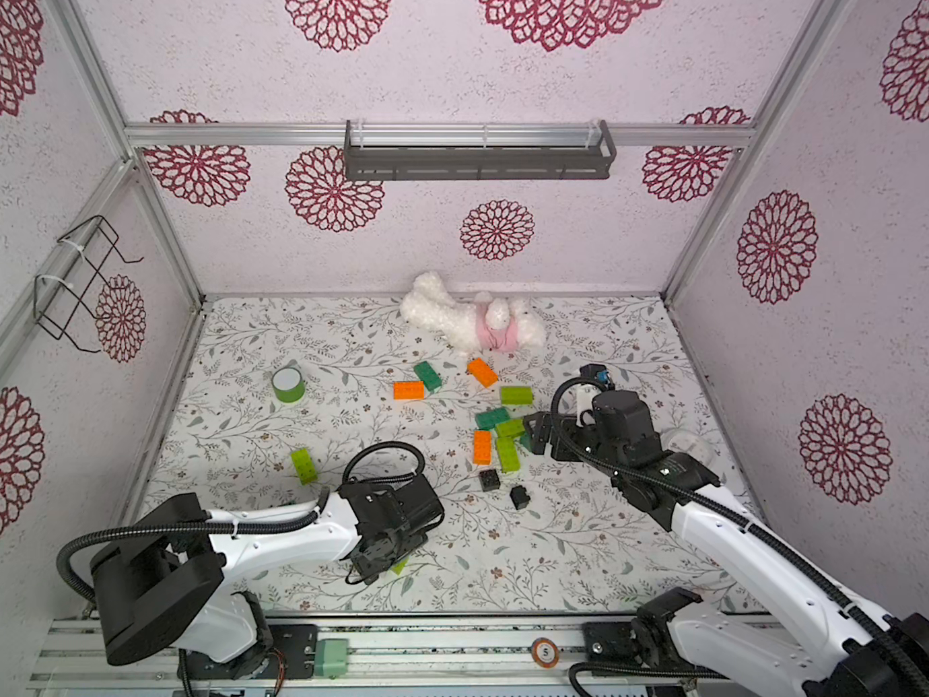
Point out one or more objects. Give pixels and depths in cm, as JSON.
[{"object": "white pink plush toy", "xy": [482, 323], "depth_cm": 104.7}]
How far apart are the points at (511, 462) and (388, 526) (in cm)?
40.0
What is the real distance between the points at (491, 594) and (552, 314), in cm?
65.4
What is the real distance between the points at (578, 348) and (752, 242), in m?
0.393
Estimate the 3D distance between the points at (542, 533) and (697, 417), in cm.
42.7
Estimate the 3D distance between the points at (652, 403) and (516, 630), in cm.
53.2
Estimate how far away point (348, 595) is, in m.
0.812
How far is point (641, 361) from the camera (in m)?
1.117
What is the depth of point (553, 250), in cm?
118.6
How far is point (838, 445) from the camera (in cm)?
80.4
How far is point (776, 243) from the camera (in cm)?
93.4
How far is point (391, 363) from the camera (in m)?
1.110
